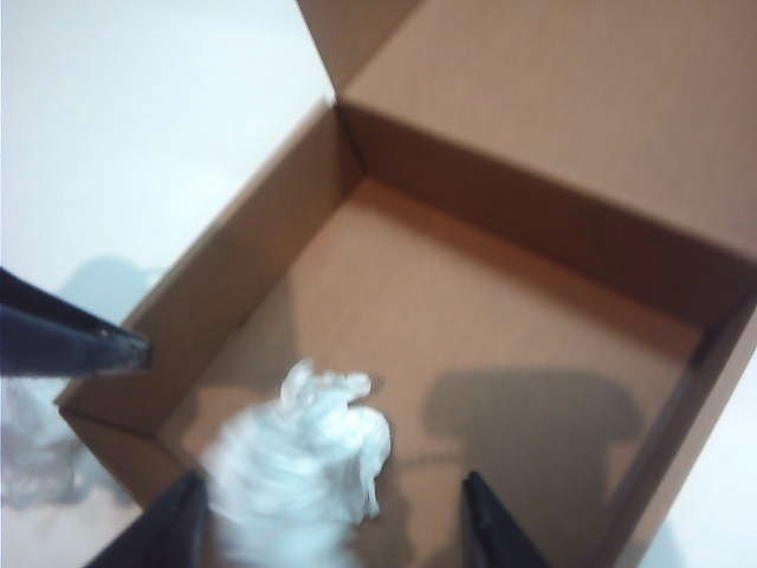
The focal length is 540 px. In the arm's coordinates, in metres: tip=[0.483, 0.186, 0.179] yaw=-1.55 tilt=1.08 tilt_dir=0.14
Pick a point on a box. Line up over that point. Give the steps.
Box: at (511, 231)
Spot straight below the gripper: (443, 546)
Offset right in the image ≈ 0.039 m
Offset up in the image ≈ 0.133 m
Image right, in the arm's axes = (cos(yaw), sin(yaw)) = (cos(-1.55), sin(-1.55)) = (0.021, -1.000)
Image up, in the arm's axes = (-sin(yaw), cos(yaw)) = (1.000, 0.021)
Move = offset right · image right + offset up · image up = 0.039 · (0.021, -1.000) + 0.133 · (1.000, 0.021) = (0.134, -0.036) m
New position = tip + move = (0.483, 0.186) + (0.134, -0.036) = (0.617, 0.150) m
Distance to move = √(0.134² + (-0.036)²) = 0.139 m
Lined up already (within 0.02 m)? 0.139 ≥ 0.02, so no
